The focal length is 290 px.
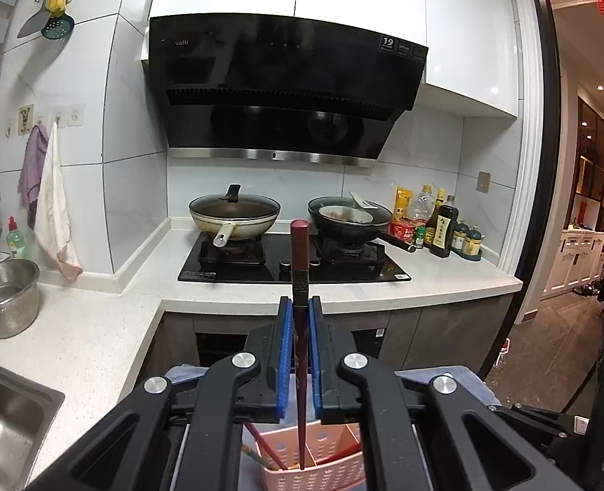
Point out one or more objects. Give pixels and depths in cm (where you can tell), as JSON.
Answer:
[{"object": "pink slotted utensil holder", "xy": [313, 480]}, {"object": "dark red chopstick", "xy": [300, 281], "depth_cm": 11.2}, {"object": "steel colander", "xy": [0, 297]}, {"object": "white counter", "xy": [103, 337], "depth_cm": 51.3}]

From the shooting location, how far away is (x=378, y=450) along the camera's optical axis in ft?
0.161

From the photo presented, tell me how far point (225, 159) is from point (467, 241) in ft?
3.764

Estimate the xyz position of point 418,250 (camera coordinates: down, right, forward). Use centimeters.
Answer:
(2.7, 52.7, 122.9)

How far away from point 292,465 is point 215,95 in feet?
3.357

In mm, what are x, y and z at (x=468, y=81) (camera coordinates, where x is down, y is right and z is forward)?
(-598, 627, 813)

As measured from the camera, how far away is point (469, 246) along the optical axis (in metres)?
1.163

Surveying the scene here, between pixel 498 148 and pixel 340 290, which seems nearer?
pixel 340 290

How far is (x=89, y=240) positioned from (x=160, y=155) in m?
0.535

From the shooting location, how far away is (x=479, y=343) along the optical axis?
1039 millimetres

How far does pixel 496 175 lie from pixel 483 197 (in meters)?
0.135

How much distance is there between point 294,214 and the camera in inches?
51.49

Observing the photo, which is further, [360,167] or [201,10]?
[360,167]

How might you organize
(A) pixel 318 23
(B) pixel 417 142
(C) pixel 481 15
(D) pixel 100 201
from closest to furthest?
1. (D) pixel 100 201
2. (A) pixel 318 23
3. (C) pixel 481 15
4. (B) pixel 417 142

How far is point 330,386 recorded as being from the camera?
0.247 ft

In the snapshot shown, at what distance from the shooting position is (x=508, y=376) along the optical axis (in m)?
1.410

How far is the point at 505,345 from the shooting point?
125.6 cm

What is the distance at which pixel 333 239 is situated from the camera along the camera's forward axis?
107.9 cm
